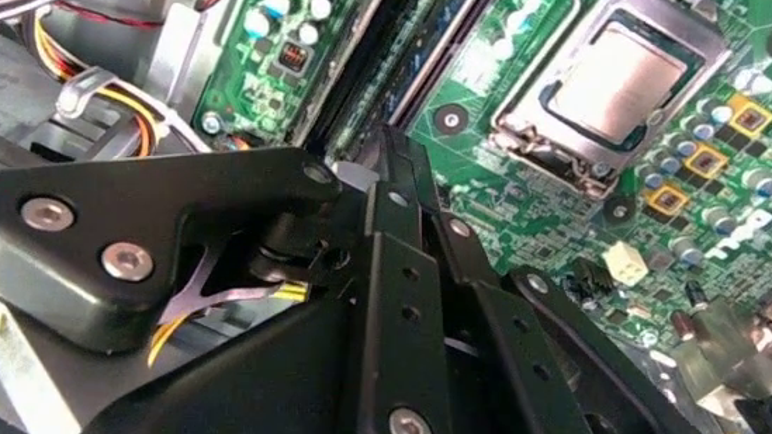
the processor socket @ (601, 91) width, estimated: 6.6 cm
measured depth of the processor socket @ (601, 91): 17.9 cm
